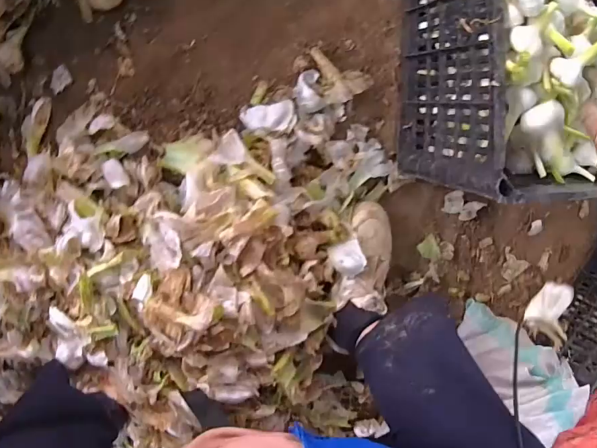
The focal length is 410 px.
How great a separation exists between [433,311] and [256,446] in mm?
274

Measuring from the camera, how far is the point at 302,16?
538mm

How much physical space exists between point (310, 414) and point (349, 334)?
0.197 metres

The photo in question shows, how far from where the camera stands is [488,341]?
2.403 feet

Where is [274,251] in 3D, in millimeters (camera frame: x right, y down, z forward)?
(-32, 37, 545)

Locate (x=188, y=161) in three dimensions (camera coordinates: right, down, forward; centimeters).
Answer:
(-14.3, -7.8, 51.8)

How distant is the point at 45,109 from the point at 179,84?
0.194m

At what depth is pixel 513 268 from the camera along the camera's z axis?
769mm

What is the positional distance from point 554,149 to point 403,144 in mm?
233

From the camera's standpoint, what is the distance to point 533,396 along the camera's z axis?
59.2 cm

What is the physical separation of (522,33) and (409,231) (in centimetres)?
39.0

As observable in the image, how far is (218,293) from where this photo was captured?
20.73 inches

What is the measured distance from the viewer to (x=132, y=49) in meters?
0.500

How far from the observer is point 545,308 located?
488mm

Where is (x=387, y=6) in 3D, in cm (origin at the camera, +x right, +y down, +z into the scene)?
(12.9, -33.3, 55.9)

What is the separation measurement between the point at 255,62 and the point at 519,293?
2.310ft

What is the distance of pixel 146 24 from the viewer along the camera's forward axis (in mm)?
488

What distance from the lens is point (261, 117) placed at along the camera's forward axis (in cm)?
54.4
